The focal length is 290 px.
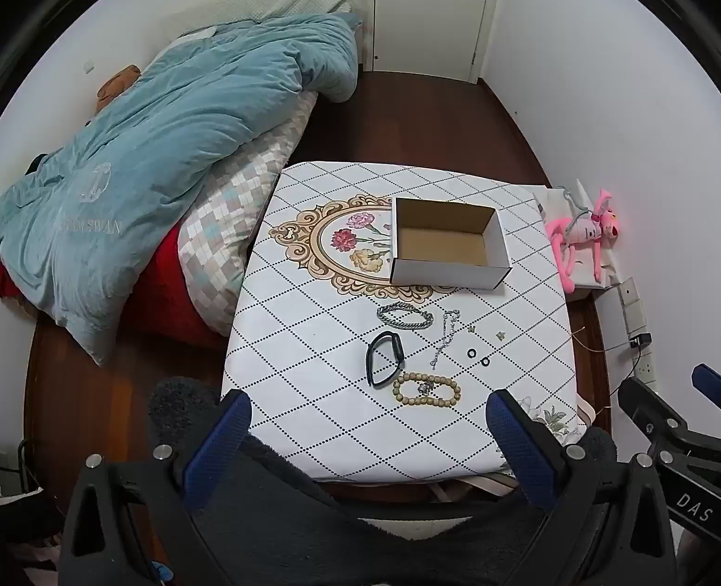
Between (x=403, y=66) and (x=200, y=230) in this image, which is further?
(x=403, y=66)

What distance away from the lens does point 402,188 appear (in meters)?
0.54

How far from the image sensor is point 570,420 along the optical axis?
1.105ft

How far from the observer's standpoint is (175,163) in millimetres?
388

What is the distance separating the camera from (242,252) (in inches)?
19.91

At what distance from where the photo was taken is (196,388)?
34.6cm

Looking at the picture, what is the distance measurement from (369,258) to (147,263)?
16.08 inches

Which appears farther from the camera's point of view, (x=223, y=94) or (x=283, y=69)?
(x=283, y=69)

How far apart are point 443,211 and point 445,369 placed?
10.05 inches

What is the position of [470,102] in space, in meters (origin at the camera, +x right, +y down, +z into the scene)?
(0.769, -1.381, 1.607)

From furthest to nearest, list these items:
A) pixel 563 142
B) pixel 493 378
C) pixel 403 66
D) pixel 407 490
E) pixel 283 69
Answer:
pixel 403 66 → pixel 563 142 → pixel 407 490 → pixel 283 69 → pixel 493 378

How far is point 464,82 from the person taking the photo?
1799 mm

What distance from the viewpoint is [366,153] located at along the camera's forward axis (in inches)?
49.98

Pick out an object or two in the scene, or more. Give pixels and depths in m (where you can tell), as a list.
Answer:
- wooden bead bracelet (427, 390)
- black wristband (385, 359): 0.395 m
- thin silver chain (446, 336)
- silver chain bracelet (405, 316)
- blue duvet (155, 154): 0.368 m
- table (318, 364): 0.392 m

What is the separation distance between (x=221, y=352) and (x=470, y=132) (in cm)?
166.8

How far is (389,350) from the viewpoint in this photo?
401mm

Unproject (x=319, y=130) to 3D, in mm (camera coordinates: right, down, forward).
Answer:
(-224, -886, 1365)

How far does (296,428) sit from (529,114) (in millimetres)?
1797
